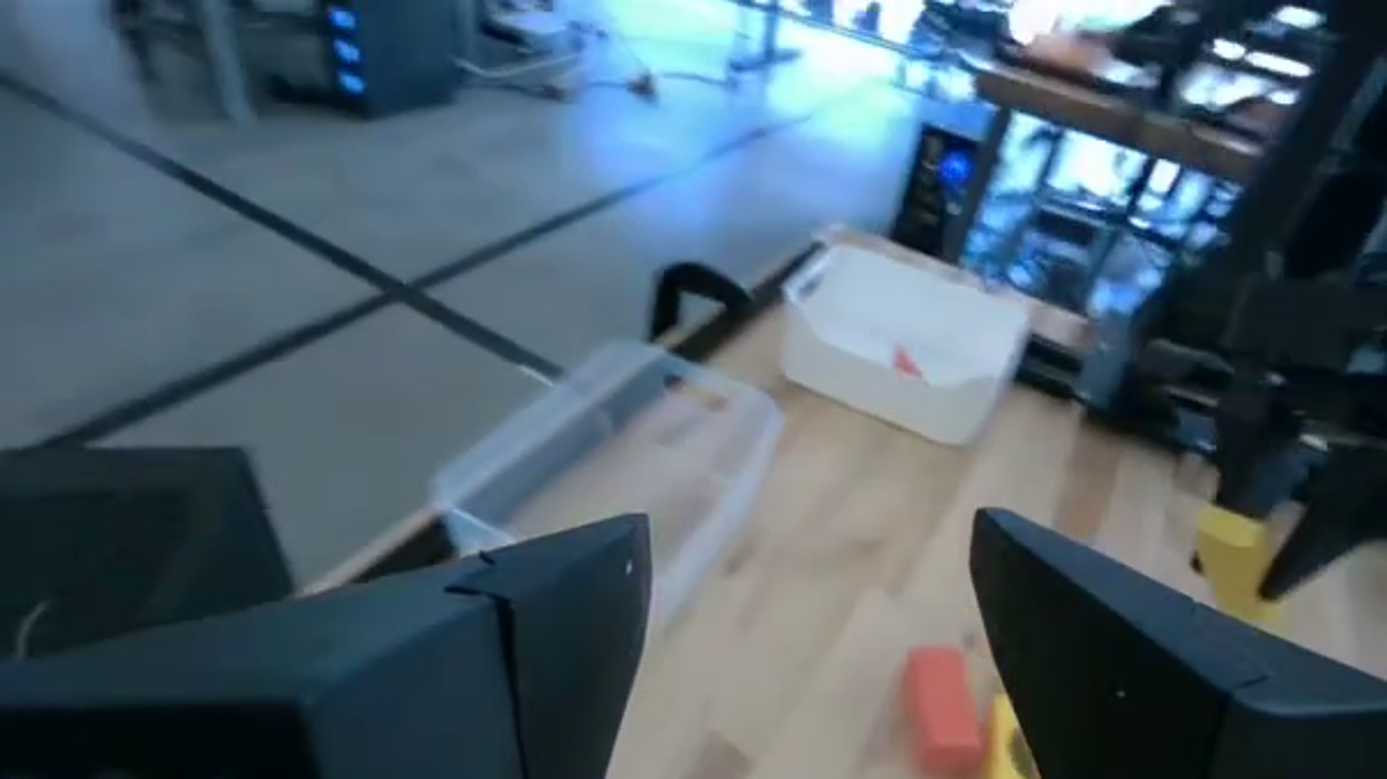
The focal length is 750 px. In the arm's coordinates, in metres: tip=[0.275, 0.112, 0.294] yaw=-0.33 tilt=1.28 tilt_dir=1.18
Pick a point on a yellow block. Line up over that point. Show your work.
Yellow block: at (1236, 554)
Spot straight below the gripper: below the picture
Offset right in the picture: about 0.235 m
Offset up in the picture: about 0.151 m
Picture right, in the arm's axes = (cos(yaw), sin(yaw)) = (cos(-0.33), sin(-0.33)) = (0.946, -0.324)
Picture up, in the arm's axes = (-sin(yaw), cos(yaw)) = (0.324, 0.946)
Move = offset right * picture right + offset up * picture up = 0.235 * (0.946, -0.324) + 0.151 * (0.324, 0.946) = (0.271, 0.067) m
New position = tip + move = (0.275, 0.112) + (0.271, 0.067) = (0.546, 0.179) m
Distance to move = sqrt(0.271^2 + 0.067^2) = 0.279 m
Lined up to begin with (within 0.02 m)? 0.279 >= 0.02, so no
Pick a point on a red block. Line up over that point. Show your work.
Red block: at (934, 681)
Spot straight below the gripper: below the picture
Offset right in the picture: about 0.145 m
Offset up in the picture: about 0.170 m
Picture right, in the arm's axes = (cos(yaw), sin(yaw)) = (cos(-0.33), sin(-0.33)) = (0.946, -0.324)
Picture up, in the arm's axes = (-sin(yaw), cos(yaw)) = (0.324, 0.946)
Move = offset right * picture right + offset up * picture up = 0.145 * (0.946, -0.324) + 0.170 * (0.324, 0.946) = (0.192, 0.114) m
New position = tip + move = (0.275, 0.112) + (0.192, 0.114) = (0.467, 0.226) m
Distance to move = sqrt(0.192^2 + 0.114^2) = 0.223 m
Lined up to begin with (within 0.02 m)? 0.223 >= 0.02, so no
